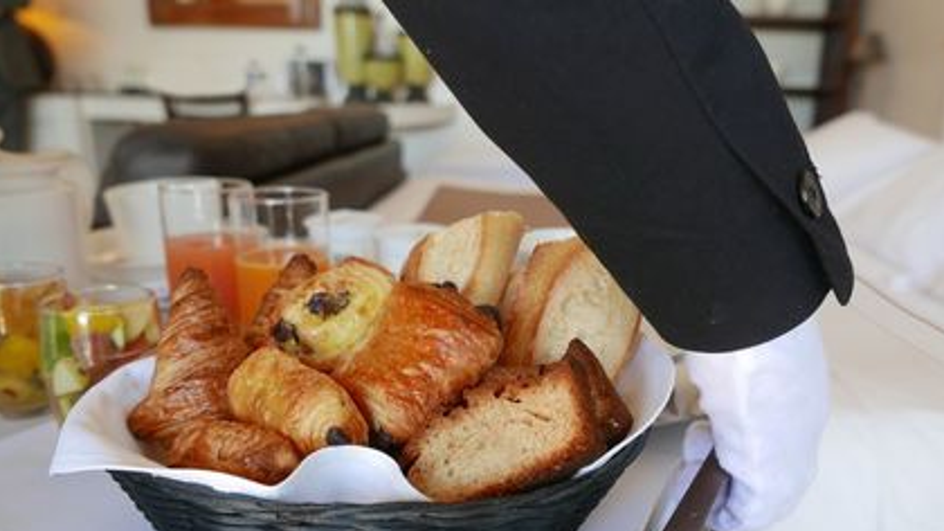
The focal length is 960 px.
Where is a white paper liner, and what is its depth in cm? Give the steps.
Pixel: (324, 464)
Opposite edges: (55, 455), (657, 415)
Size in the image = sqrt((657 - 55)^2 + (455 - 415)^2) = 603 px
Real size: about 26.6 cm
Depth = focal length * real size / size in the image = 960 * 26.6 / 603 = 42.3 cm
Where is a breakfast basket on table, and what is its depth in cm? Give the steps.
Pixel: (358, 482)
Opposite edges: (57, 460), (641, 446)
Size in the image = sqrt((641 - 57)^2 + (460 - 446)^2) = 584 px
Real size: about 26.0 cm
Depth = focal length * real size / size in the image = 960 * 26.0 / 584 = 42.7 cm
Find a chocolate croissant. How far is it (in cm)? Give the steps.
Pixel: (389, 343)
Opposite edges: (284, 304), (479, 376)
Size in the image = sqrt((479 - 284)^2 + (376 - 304)^2) = 208 px
Real size: about 10.2 cm
Depth = focal length * real size / size in the image = 960 * 10.2 / 208 = 47.1 cm
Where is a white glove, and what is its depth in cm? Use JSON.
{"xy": [760, 424], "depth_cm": 51.8}
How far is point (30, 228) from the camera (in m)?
0.69
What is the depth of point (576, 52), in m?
0.38
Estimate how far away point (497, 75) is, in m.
0.41
